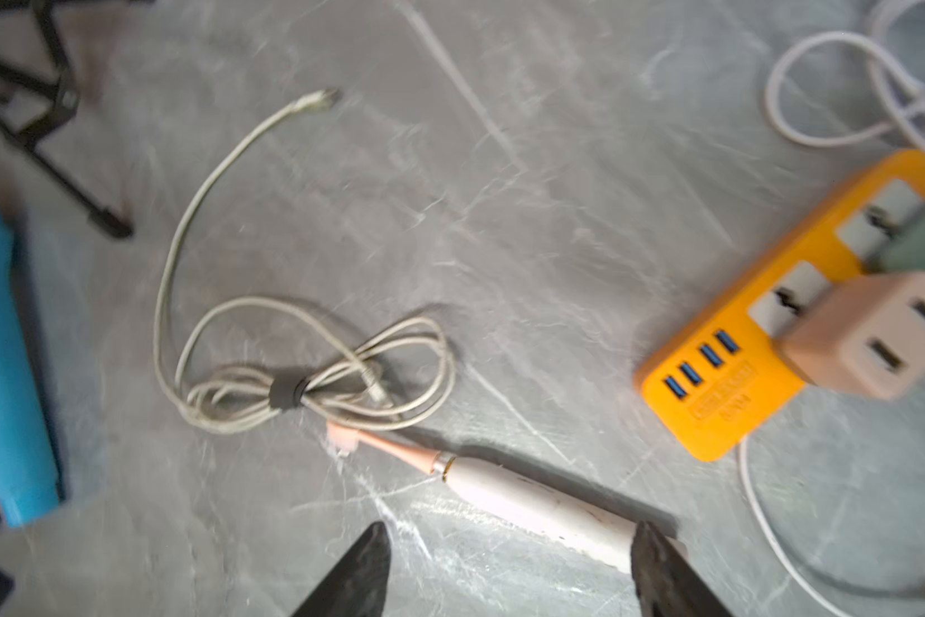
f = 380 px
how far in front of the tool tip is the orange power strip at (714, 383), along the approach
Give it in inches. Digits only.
3.5
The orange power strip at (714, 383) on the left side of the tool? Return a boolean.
false
